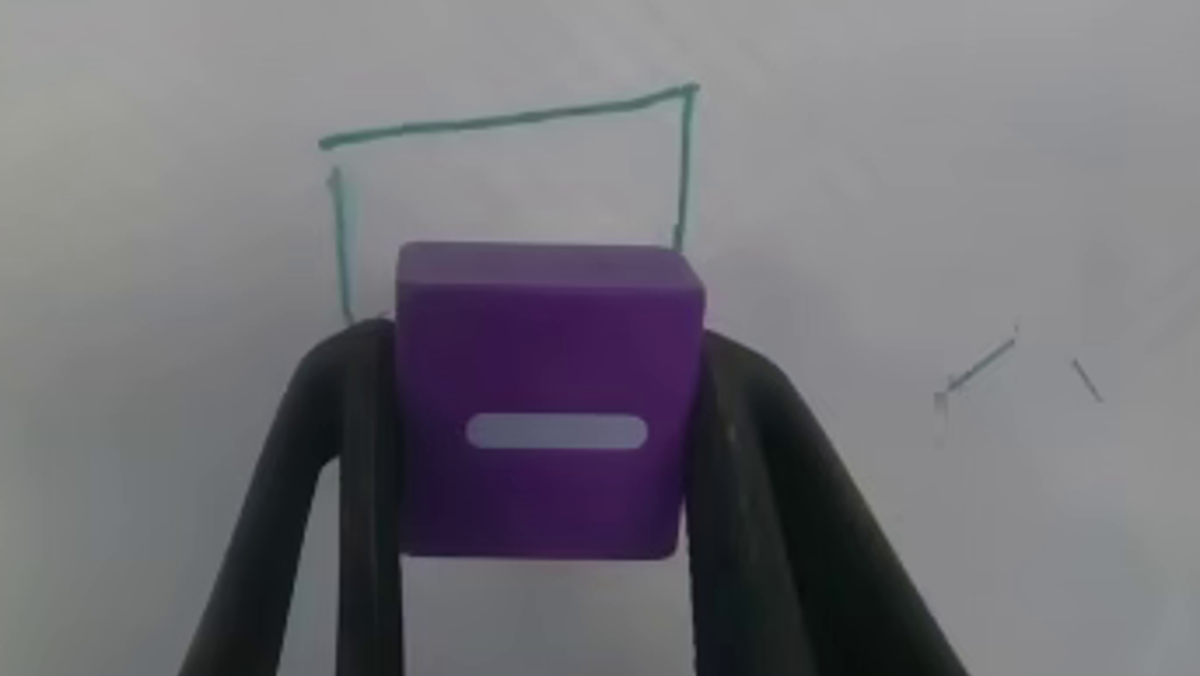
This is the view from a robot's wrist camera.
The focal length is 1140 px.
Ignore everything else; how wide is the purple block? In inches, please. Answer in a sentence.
That'd be about 1.1 inches.

